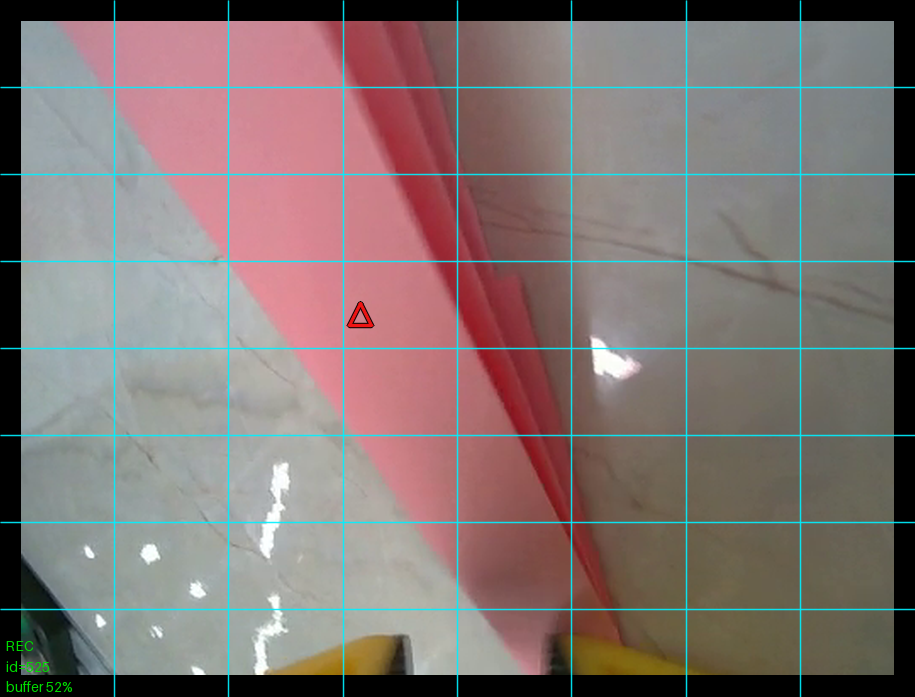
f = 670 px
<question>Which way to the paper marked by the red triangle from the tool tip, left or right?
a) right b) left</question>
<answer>b</answer>
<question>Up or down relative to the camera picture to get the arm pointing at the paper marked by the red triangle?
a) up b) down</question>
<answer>a</answer>
